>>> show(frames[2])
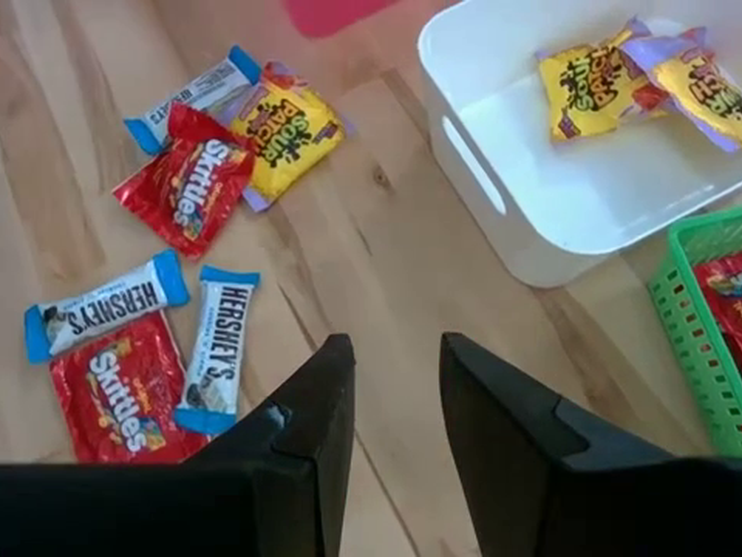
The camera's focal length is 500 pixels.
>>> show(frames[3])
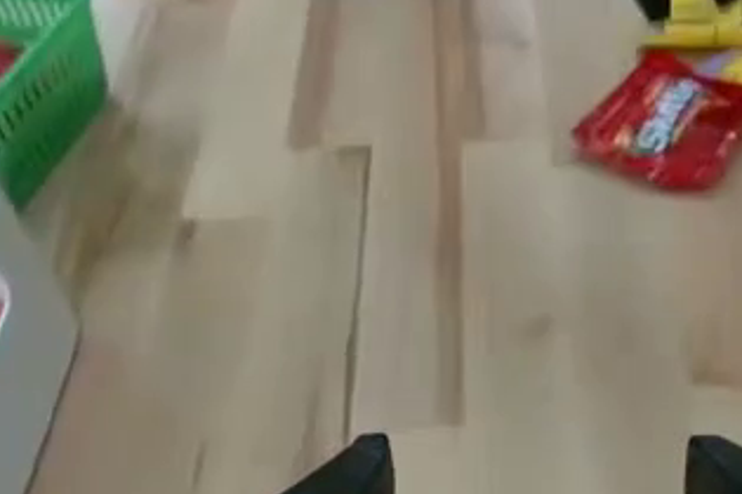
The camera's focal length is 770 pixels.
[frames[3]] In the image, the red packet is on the right.
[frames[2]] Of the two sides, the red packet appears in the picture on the left.
